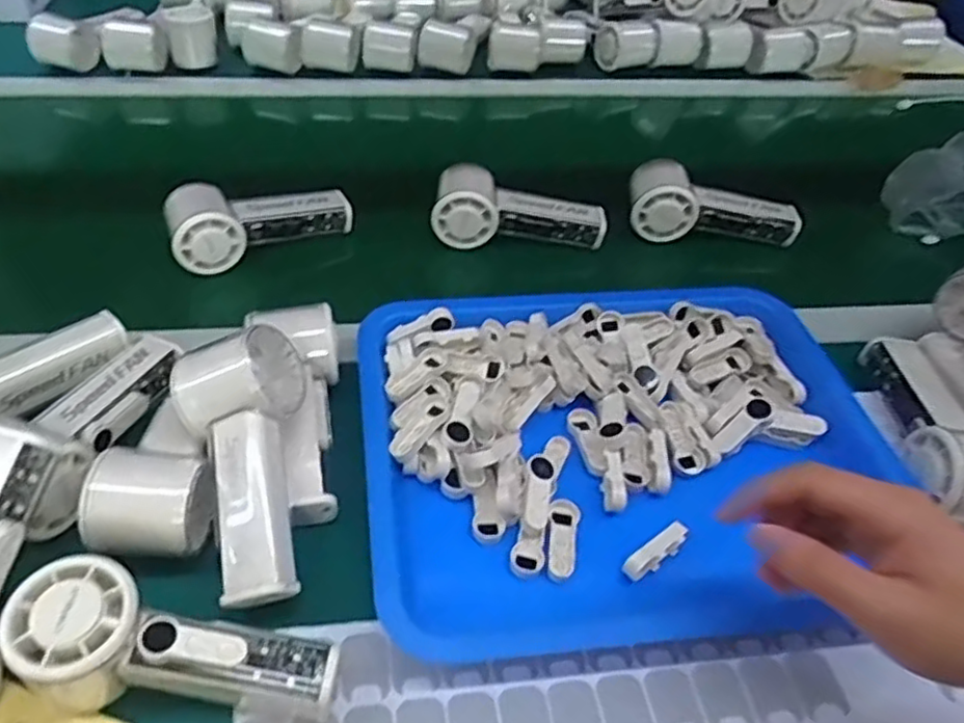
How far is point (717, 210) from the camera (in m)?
0.611
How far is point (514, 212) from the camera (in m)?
0.587
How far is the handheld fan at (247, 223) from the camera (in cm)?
59.3
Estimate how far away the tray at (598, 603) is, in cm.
45.1
